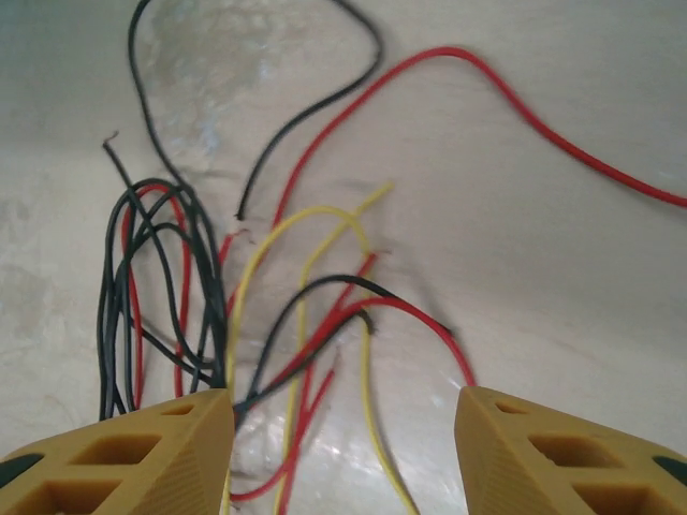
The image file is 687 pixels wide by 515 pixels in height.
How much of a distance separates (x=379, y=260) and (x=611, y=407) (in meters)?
0.100

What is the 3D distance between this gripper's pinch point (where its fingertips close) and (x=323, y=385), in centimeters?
9.4

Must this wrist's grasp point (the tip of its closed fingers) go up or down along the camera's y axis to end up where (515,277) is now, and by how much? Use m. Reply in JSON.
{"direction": "up", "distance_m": 0.025}

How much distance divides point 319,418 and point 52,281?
0.595 ft

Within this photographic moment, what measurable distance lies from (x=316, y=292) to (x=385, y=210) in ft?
0.156

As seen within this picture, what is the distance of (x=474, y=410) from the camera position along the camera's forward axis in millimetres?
82

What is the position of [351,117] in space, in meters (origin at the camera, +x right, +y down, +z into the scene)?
(0.005, -0.061, 0.186)

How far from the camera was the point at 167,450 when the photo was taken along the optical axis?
0.066 meters

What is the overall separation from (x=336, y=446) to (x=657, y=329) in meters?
0.132

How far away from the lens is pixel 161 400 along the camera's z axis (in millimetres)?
218

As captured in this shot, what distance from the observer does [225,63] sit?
8.25 inches

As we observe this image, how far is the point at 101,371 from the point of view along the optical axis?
22.8cm

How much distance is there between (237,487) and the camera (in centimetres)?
20.0

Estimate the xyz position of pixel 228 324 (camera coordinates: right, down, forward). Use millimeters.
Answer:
(-54, 33, 202)

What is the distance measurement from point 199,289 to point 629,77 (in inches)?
7.93

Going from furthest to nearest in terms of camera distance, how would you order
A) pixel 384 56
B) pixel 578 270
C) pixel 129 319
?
pixel 129 319
pixel 384 56
pixel 578 270

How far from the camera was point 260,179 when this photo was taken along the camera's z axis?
20.1 centimetres

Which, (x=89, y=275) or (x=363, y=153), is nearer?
(x=363, y=153)

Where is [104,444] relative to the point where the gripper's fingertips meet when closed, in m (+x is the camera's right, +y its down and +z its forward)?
(-0.041, -0.002, -0.023)

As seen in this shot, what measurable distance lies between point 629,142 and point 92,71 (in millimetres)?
270

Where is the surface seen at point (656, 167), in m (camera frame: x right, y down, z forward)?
(0.110, -0.030, 0.147)

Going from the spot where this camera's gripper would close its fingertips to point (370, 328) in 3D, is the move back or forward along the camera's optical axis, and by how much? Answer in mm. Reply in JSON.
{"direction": "forward", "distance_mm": 85}

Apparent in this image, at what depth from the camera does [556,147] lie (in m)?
0.158

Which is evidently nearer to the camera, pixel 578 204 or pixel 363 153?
pixel 578 204

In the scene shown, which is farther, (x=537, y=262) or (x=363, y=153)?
(x=363, y=153)

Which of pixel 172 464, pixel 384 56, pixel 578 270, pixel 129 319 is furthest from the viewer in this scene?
pixel 129 319

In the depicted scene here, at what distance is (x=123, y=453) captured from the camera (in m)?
0.073
